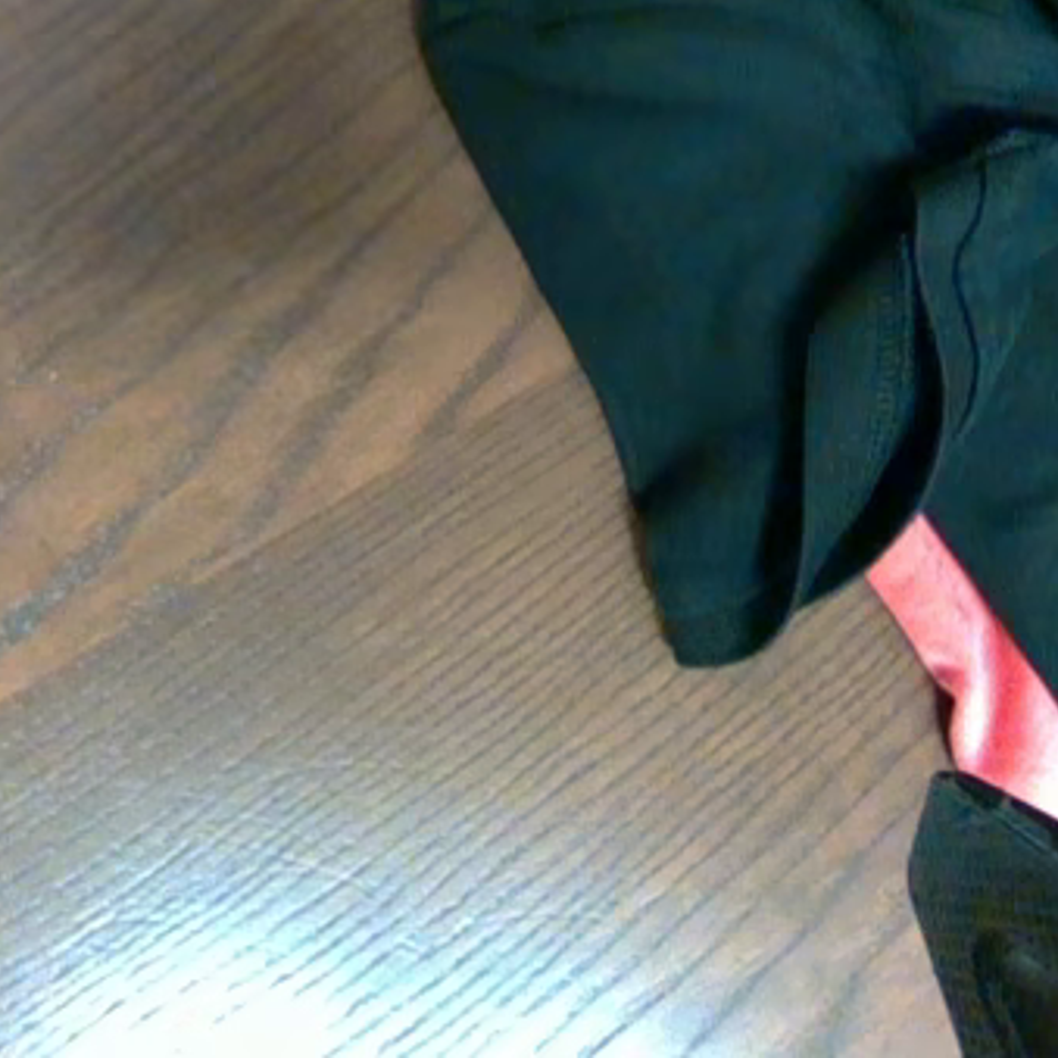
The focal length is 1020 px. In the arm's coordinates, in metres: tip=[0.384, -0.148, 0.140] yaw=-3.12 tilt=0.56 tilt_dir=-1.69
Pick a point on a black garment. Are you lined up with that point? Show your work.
Black garment: at (978, 216)
Where the gripper would land: (352, 713)
Offset right in the image ≈ 0.144 m
Offset up in the image ≈ 0.117 m
Image right, in the arm's axes = (cos(yaw), sin(yaw)) = (cos(-3.12), sin(-3.12)) = (-1.000, -0.022)
Image up, in the arm's axes = (-sin(yaw), cos(yaw)) = (0.022, -1.000)
Move = offset right × image right + offset up × image up = 0.144 × (-1.000, -0.022) + 0.117 × (0.022, -1.000) = (-0.141, -0.120) m
Target = tip + move = (0.384, -0.148) + (-0.141, -0.120) = (0.243, -0.268) m
Distance to move = √((-0.141)² + (-0.120)²) = 0.185 m
Lined up (within 0.02 m)? 0.185 ≥ 0.02, so no
